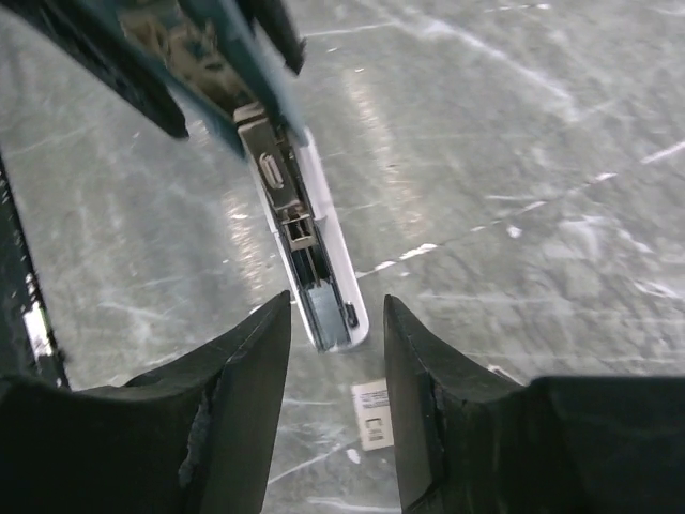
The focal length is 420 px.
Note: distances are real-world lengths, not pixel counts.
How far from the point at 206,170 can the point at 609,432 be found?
0.777 feet

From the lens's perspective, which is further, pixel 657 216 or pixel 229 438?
pixel 657 216

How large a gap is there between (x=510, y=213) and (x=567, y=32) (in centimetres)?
10.7

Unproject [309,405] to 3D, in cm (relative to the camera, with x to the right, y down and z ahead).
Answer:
(-2.1, 7.8, 21.9)

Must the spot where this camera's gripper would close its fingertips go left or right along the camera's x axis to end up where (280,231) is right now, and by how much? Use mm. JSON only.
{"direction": "left", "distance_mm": 20}

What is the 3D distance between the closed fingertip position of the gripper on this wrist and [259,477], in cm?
6.0

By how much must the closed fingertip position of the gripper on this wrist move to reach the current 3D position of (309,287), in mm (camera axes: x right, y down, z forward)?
(-9, -7, -2)

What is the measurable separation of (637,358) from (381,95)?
191 millimetres

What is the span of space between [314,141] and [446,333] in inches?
4.94

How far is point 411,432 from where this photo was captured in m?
0.083

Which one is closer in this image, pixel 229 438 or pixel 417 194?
pixel 229 438

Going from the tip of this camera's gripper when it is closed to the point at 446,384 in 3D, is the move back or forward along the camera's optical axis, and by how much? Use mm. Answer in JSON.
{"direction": "back", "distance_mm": 75}

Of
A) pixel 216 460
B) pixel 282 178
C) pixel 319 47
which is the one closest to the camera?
pixel 216 460

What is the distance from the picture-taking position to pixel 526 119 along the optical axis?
227 millimetres

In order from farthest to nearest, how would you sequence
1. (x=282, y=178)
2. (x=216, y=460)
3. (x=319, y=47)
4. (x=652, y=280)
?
(x=319, y=47) > (x=652, y=280) > (x=282, y=178) > (x=216, y=460)

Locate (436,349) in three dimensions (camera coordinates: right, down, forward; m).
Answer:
(0.020, 0.021, 0.096)

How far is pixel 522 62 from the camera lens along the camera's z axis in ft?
0.755

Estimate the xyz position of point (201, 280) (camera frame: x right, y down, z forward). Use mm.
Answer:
(-81, 14, 231)

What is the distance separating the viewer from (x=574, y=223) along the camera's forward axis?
219 millimetres

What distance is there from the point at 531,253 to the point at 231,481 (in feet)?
0.610

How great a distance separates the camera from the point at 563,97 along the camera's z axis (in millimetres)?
226

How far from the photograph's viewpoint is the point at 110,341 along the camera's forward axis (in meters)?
0.231

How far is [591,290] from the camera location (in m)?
0.215

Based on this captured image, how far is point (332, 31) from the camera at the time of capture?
240 millimetres

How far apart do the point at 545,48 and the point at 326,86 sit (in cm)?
12.2

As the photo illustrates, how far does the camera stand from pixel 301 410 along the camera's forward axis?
0.219 meters

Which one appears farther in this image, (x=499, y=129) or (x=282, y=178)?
(x=499, y=129)
